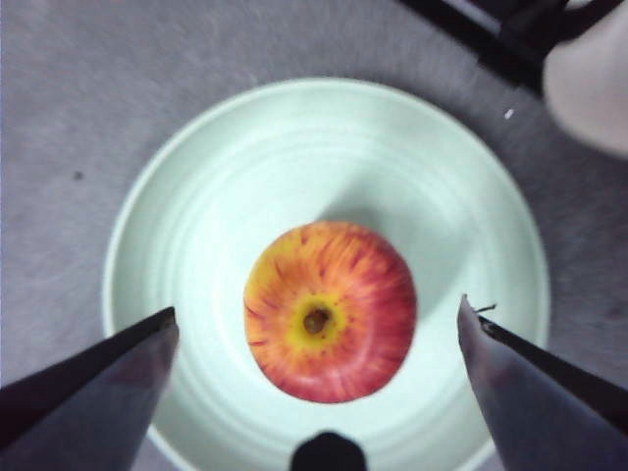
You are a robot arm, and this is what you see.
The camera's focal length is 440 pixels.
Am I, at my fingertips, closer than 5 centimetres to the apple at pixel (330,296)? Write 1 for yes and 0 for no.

1

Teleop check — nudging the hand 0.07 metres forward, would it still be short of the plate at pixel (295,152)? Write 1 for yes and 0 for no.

1

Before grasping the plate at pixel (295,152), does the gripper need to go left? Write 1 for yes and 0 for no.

1

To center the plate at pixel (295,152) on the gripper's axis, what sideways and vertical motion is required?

1.3 centimetres left / 3.0 centimetres up

